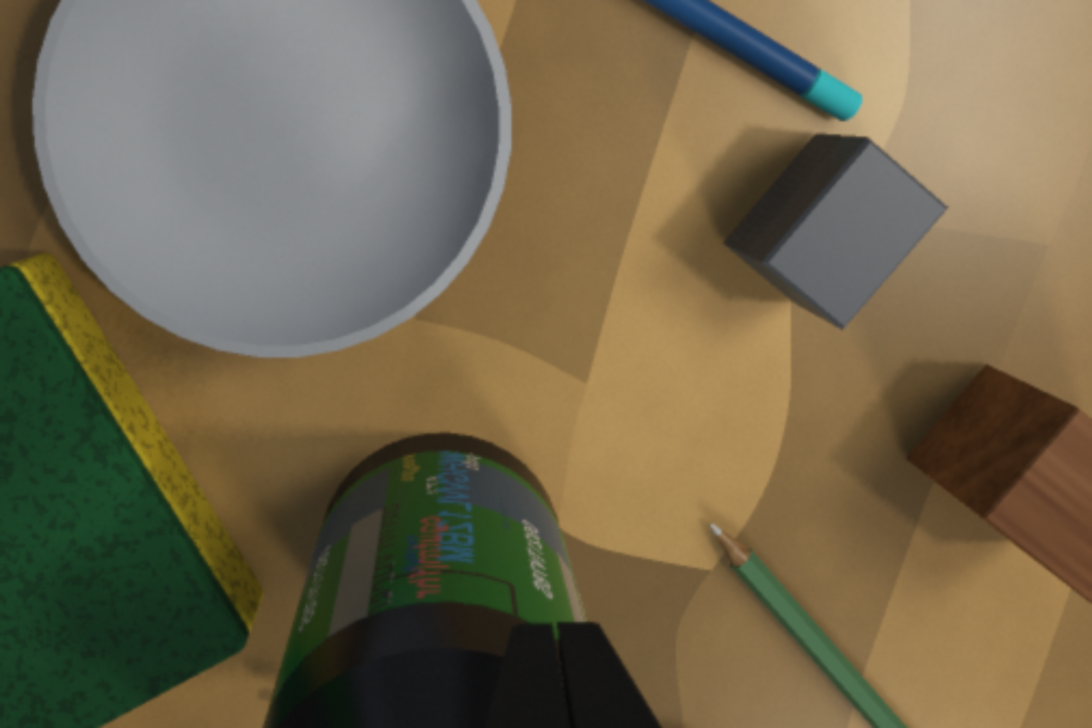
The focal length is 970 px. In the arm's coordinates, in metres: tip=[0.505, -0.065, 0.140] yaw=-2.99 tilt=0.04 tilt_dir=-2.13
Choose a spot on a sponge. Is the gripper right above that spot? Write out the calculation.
Sponge: pixel (42, 521)
Where the gripper would land: (500, 376)
Error right in the image: about -0.116 m
Error up in the image: about -0.025 m
Image right, in the arm's axes = (cos(yaw), sin(yaw)) = (cos(-2.99), sin(-2.99)) = (-0.989, -0.151)
Image up, in the arm's axes = (-sin(yaw), cos(yaw)) = (0.151, -0.989)
Move = error right * image right + error up * image up = -0.116 * (-0.989, -0.151) + (-0.025) * (0.151, -0.989) = (0.111, 0.042) m
New position = tip + move = (0.505, -0.065) + (0.111, 0.042) = (0.616, -0.023) m
Distance to move = sqrt(0.111^2 + 0.042^2) = 0.119 m
Lined up (within 0.02 m)? 0.119 >= 0.02, so no
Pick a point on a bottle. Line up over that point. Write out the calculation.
Bottle: pixel (404, 644)
Where the gripper would land: (500, 376)
Error right in the image: about -0.023 m
Error up in the image: about -0.016 m
Image right, in the arm's axes = (cos(yaw), sin(yaw)) = (cos(-2.99), sin(-2.99)) = (-0.989, -0.151)
Image up, in the arm's axes = (-sin(yaw), cos(yaw)) = (0.151, -0.989)
Move = error right * image right + error up * image up = -0.023 * (-0.989, -0.151) + (-0.016) * (0.151, -0.989) = (0.020, 0.019) m
New position = tip + move = (0.505, -0.065) + (0.020, 0.019) = (0.525, -0.046) m
Distance to move = sqrt(0.020^2 + 0.019^2) = 0.028 m
Lined up to begin with (within 0.02 m)? 0.028 >= 0.02, so no
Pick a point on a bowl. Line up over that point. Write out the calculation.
Bowl: pixel (271, 118)
Where the gripper would land: (500, 376)
Error right in the image: about -0.058 m
Error up in the image: about 0.074 m
Image right, in the arm's axes = (cos(yaw), sin(yaw)) = (cos(-2.99), sin(-2.99)) = (-0.989, -0.151)
Image up, in the arm's axes = (-sin(yaw), cos(yaw)) = (0.151, -0.989)
Move = error right * image right + error up * image up = -0.058 * (-0.989, -0.151) + 0.074 * (0.151, -0.989) = (0.069, -0.064) m
New position = tip + move = (0.505, -0.065) + (0.069, -0.064) = (0.574, -0.129) m
Distance to move = sqrt(0.069^2 + (-0.064)^2) = 0.094 m
Lined up to begin with (within 0.02 m)? 0.094 >= 0.02, so no
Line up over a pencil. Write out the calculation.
Pencil: pixel (859, 692)
Where the gripper would land: (500, 376)
Error right in the image: about 0.102 m
Error up in the image: about -0.095 m
Image right, in the arm's axes = (cos(yaw), sin(yaw)) = (cos(-2.99), sin(-2.99)) = (-0.989, -0.151)
Image up, in the arm's axes = (-sin(yaw), cos(yaw)) = (0.151, -0.989)
Move = error right * image right + error up * image up = 0.102 * (-0.989, -0.151) + (-0.095) * (0.151, -0.989) = (-0.115, 0.079) m
New position = tip + move = (0.505, -0.065) + (-0.115, 0.079) = (0.390, 0.014) m
Distance to move = sqrt((-0.115)^2 + 0.079^2) = 0.140 m
Lined up to begin with (within 0.02 m)? 0.140 >= 0.02, so no
